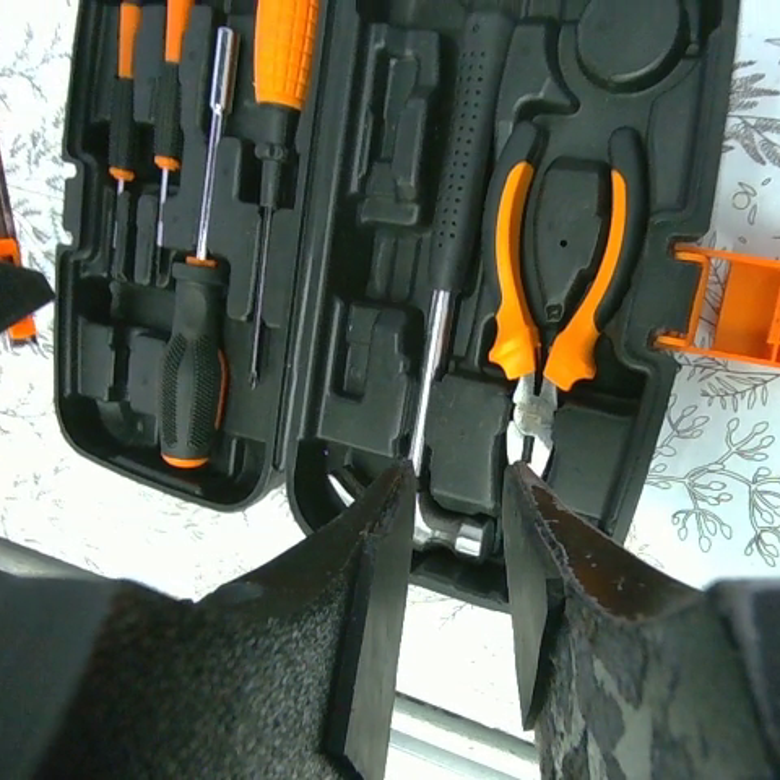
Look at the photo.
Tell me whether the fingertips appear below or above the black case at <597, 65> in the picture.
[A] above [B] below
B

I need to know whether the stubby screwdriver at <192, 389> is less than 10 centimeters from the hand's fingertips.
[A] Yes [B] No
B

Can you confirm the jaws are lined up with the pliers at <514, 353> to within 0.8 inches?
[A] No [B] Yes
A

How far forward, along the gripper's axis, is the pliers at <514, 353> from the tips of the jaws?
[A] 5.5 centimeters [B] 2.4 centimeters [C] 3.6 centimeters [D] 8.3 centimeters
D

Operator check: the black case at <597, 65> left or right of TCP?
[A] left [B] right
B

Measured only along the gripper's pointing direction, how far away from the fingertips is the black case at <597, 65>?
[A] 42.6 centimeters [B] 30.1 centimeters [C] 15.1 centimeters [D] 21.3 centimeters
C

